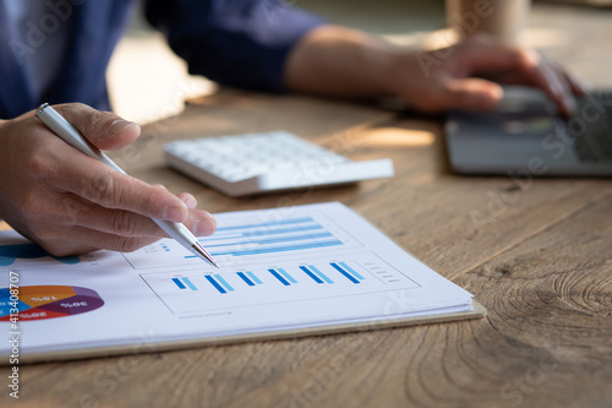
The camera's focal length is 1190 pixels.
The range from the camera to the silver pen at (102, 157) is 67 centimetres.
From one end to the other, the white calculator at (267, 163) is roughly 16 centimetres.
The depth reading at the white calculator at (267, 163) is 84 centimetres.
